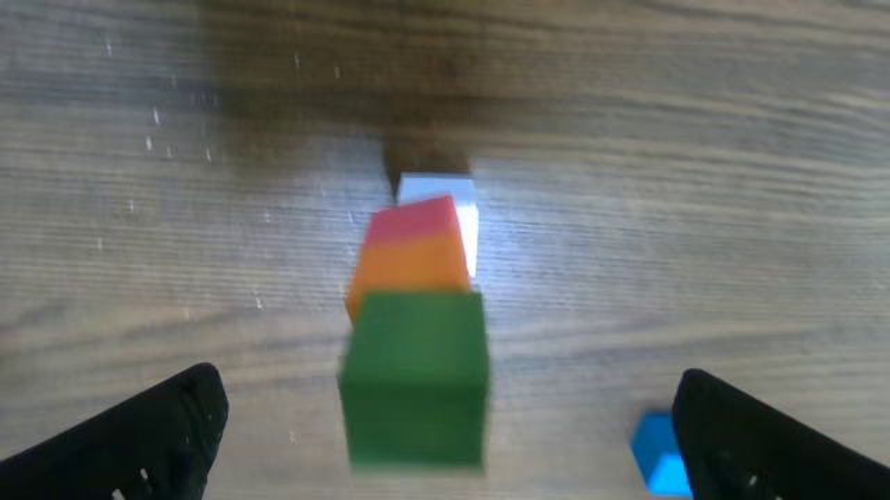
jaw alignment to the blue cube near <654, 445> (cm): 10 to the right, 11 down
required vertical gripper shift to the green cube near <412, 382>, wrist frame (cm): 2 up
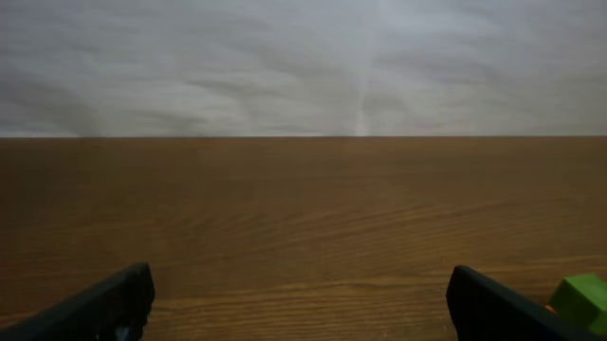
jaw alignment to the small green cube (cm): 21 to the right, 12 down
